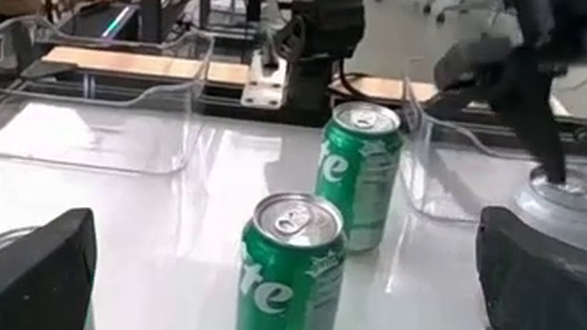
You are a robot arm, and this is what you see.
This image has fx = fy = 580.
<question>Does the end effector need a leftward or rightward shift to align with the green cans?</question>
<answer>right</answer>
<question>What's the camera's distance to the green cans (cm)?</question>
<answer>roughly 33.4 cm</answer>
